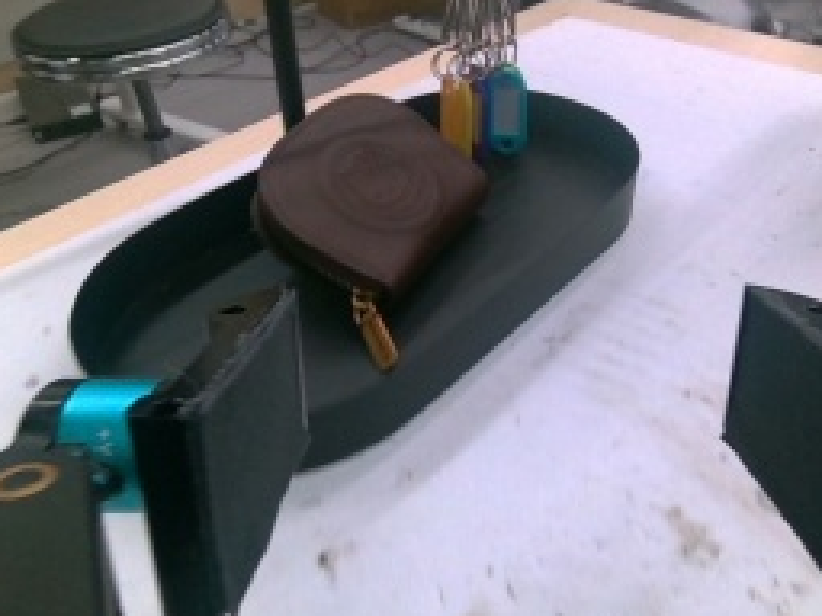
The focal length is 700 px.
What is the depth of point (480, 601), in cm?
20.8
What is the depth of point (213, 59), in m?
2.186
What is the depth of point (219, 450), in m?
0.077
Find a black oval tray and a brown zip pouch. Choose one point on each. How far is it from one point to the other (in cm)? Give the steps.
Black oval tray: pixel (194, 261), depth ≈ 33.6 cm
Brown zip pouch: pixel (374, 190), depth ≈ 31.1 cm
Difference in the image plane ≈ 9.4 cm
Depth difference = 33.6 − 31.1 = 2.5 cm
Total distance = √(difference in the image plane² + depth difference²) = √(9.4² + 2.5²) = 9.7 cm
